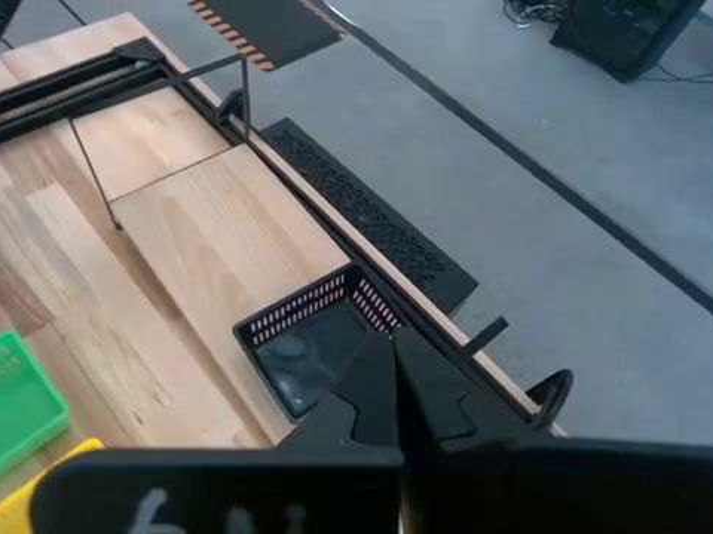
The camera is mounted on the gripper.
depth check: the point at (352, 466) beyond the point at (701, 373)? Write 1 for yes and 0 for no.
Answer:
0
Give me the range from the camera to the point at (523, 208). Measure in m.
Answer:
I'd say 1.96m.
Figure out whether the point at (492, 269) or the point at (294, 24) is nearer the camera.
Answer:
That's the point at (492, 269).
